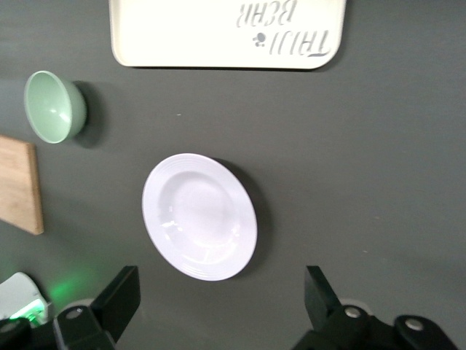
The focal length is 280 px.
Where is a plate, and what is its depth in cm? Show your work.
Pixel: (199, 215)
Opposite edges: (169, 157), (229, 277)
Span in pixels = √((229 − 169)² + (277 − 157)²) = 134 px
Physical span ≈ 21.6 cm
Distance from the camera = focal length × physical span ÷ span in pixels = 280 × 21.6 ÷ 134 = 45.1 cm
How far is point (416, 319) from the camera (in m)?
0.10
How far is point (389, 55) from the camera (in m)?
0.33
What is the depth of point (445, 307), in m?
0.36
